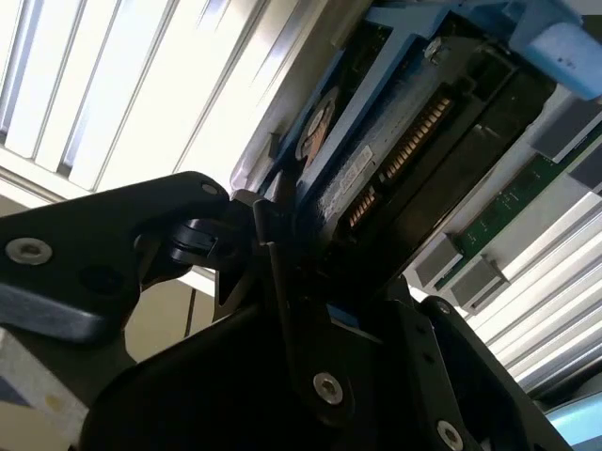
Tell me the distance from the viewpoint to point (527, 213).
About 251 mm
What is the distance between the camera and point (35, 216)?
About 72 mm
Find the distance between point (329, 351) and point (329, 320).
About 10 mm
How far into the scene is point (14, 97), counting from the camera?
About 219 mm
